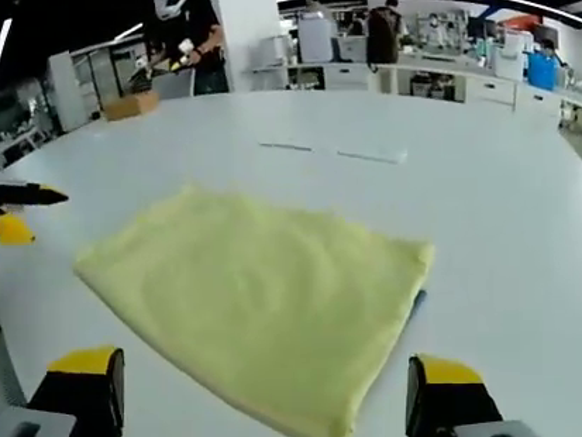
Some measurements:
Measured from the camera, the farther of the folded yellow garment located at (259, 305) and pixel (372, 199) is pixel (372, 199).
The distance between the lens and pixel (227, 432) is 0.152 m.
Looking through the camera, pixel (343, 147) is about 0.551 m away.
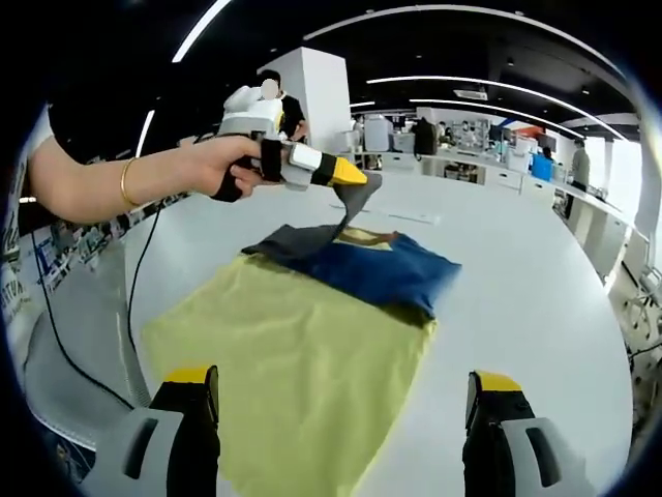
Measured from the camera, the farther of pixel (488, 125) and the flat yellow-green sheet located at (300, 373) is pixel (488, 125).
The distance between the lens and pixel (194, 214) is 0.814 m.
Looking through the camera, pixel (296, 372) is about 0.187 m away.
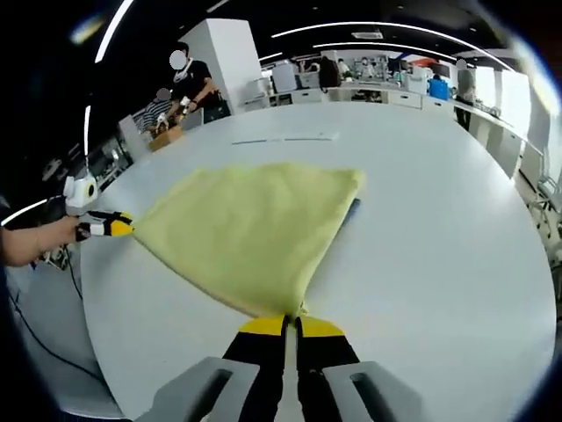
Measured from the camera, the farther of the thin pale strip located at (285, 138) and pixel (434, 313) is the thin pale strip located at (285, 138).
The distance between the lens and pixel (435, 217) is 0.163 m.
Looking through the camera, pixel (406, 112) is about 0.514 m away.
